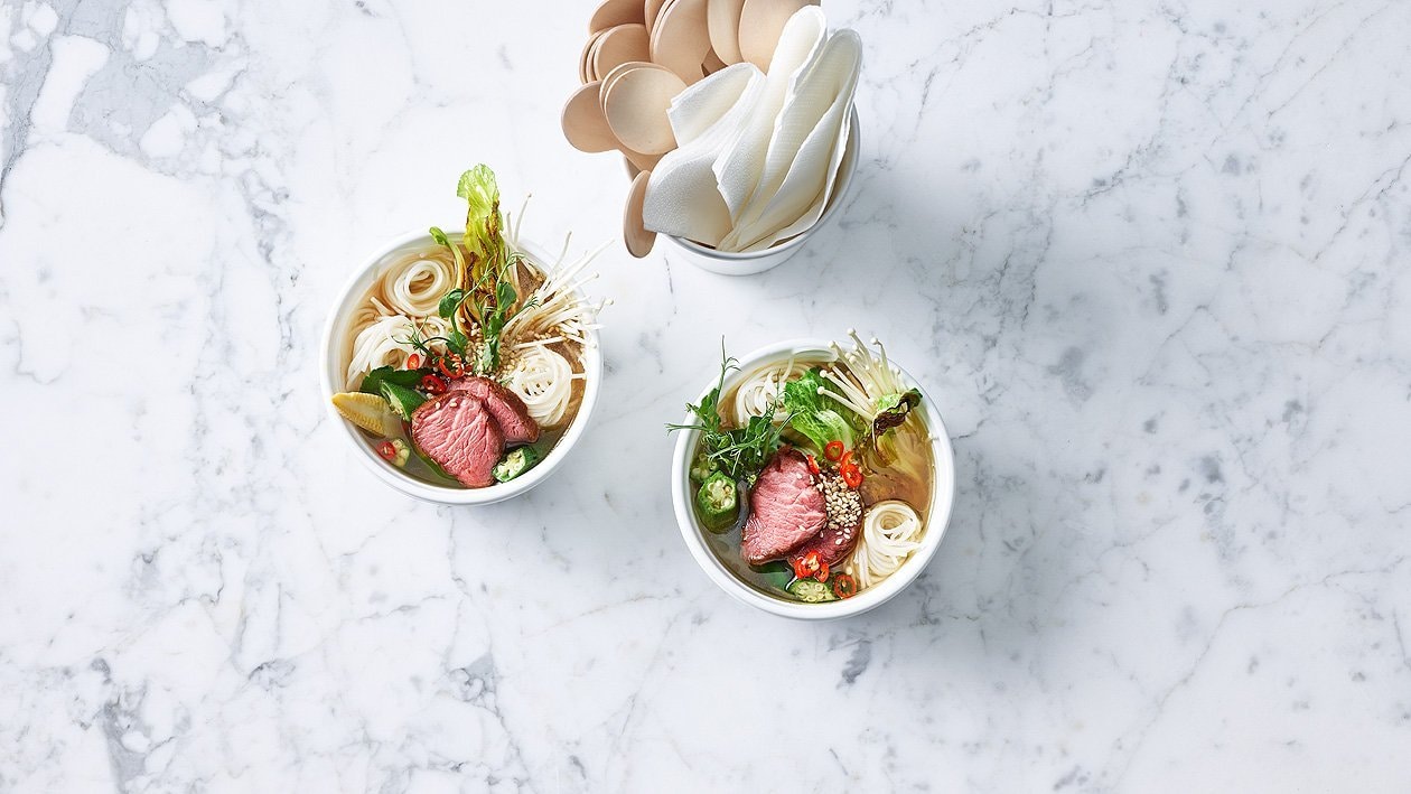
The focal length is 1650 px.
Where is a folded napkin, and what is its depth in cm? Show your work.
Position in the image: (803, 148)
Edges: (758, 248), (853, 33)
Span in pixels = √((853 - 758)² + (248 - 33)²) = 235 px
True span ≈ 9.2 cm
Depth = focal length · true span / span in pixels = 1650 · 9.2 / 235 = 64.6 cm
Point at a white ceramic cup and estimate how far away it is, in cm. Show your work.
Position in the image: (830, 607)
Edges: (672, 485), (949, 520)
Span in pixels = √((949 - 672)² + (520 - 485)²) = 279 px
True span ≈ 11.5 cm
Depth = focal length · true span / span in pixels = 1650 · 11.5 / 279 = 68.0 cm
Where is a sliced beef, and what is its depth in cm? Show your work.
Position in the image: (782, 510)
Edges: (756, 564), (802, 456)
Span in pixels = √((802 - 756)² + (564 - 456)²) = 117 px
True span ≈ 5.0 cm
Depth = focal length · true span / span in pixels = 1650 · 5.0 / 117 = 70.5 cm
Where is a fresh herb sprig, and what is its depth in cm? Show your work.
Position in the image: (482, 271)
Edges: (478, 165), (484, 374)
Span in pixels = √((484 - 478)² + (374 - 165)²) = 209 px
True span ≈ 8.9 cm
Depth = focal length · true span / span in pixels = 1650 · 8.9 / 209 = 70.3 cm
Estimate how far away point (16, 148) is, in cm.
78.1
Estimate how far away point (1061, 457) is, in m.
0.75
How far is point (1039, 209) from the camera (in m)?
0.76
